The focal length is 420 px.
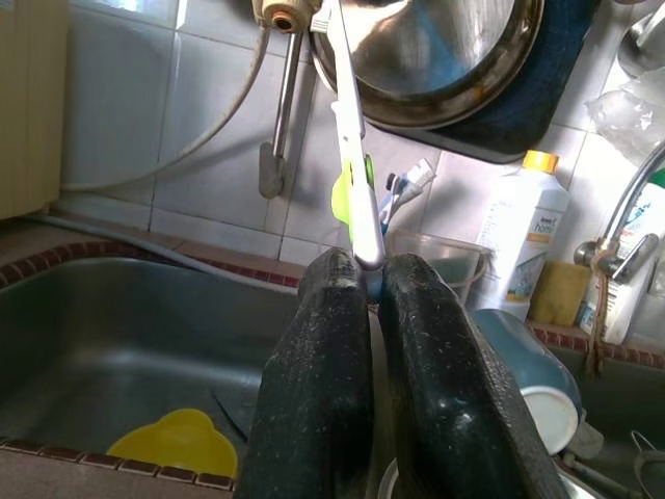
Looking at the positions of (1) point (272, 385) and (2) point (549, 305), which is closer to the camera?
(1) point (272, 385)

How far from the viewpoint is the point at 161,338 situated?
532 millimetres

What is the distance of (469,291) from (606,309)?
200 millimetres

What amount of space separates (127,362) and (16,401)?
0.401 feet

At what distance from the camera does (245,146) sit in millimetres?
567

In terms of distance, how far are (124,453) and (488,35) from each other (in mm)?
538

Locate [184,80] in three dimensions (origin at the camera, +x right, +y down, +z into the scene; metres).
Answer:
(-0.195, -0.217, 0.549)

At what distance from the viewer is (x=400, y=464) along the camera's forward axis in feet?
0.22

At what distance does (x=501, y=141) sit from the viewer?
536 mm

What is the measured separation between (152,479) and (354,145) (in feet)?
0.65

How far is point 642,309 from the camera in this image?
57.0cm

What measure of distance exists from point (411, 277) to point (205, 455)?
358 mm

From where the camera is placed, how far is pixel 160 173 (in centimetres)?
57.3

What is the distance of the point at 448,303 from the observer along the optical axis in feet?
0.24

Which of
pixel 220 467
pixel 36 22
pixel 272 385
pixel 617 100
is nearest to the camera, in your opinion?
pixel 272 385

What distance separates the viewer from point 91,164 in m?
0.57

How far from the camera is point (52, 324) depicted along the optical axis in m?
0.45

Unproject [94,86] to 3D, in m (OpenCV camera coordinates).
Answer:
(-0.313, -0.209, 0.546)

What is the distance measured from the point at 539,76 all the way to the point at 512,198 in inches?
5.89

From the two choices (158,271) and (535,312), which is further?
(535,312)

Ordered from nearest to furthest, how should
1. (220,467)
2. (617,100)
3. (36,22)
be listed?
1. (220,467)
2. (36,22)
3. (617,100)

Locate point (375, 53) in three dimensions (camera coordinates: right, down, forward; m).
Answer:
(0.049, -0.223, 0.484)
